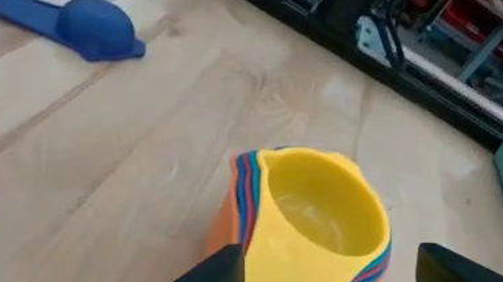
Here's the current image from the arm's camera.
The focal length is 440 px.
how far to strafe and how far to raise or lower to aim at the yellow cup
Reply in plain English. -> To face the yellow cup head-on, the hand should translate 6 mm left and 28 mm down.
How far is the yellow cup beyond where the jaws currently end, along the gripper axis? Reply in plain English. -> Along the tool axis, the yellow cup sits beyond the tool tip by 42 mm.
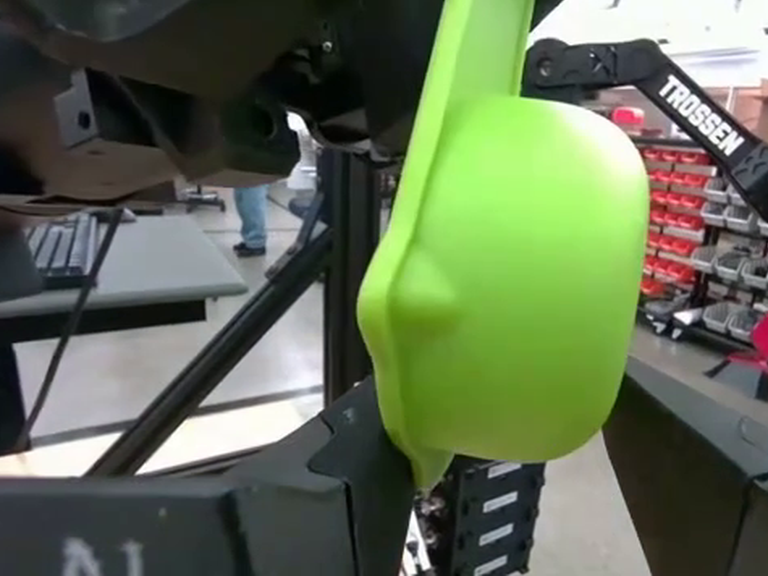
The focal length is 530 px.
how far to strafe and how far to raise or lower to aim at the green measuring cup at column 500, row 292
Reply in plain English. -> To face the green measuring cup head-on, the hand should translate 5 mm left and 32 mm up.
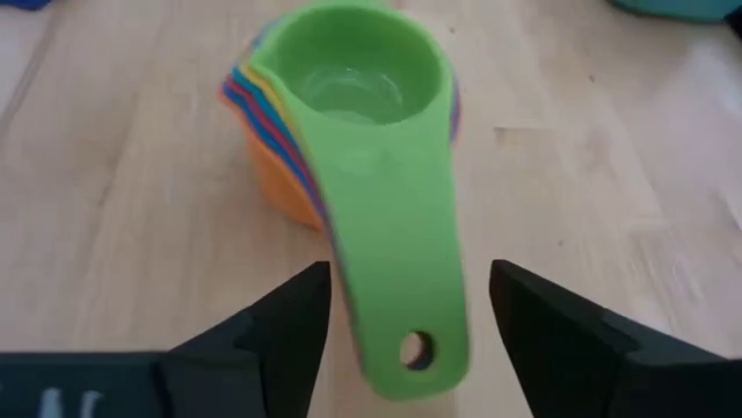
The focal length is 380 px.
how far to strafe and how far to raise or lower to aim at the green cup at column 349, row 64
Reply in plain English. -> To face the green cup at column 349, row 64 head-on, the hand should translate 19 mm left and 58 mm up.
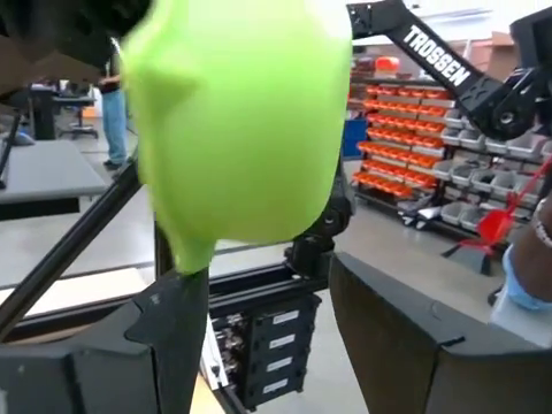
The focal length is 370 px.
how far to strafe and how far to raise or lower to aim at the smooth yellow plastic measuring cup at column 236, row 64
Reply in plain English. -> To face the smooth yellow plastic measuring cup head-on, the hand should translate 9 mm left and 57 mm up.
